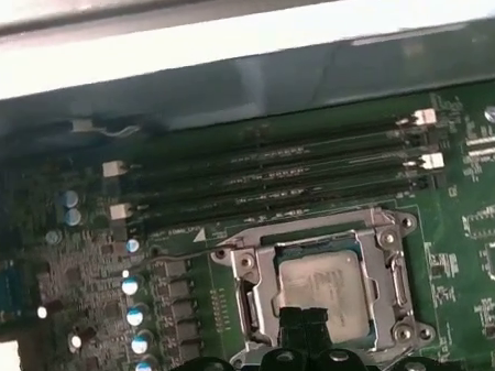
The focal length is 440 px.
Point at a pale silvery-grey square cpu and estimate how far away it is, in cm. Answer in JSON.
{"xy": [326, 280], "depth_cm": 20.8}
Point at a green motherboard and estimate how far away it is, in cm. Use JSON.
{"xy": [116, 248], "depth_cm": 21.8}
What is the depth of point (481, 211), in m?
0.217
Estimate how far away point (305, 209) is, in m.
0.218
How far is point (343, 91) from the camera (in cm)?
19.0
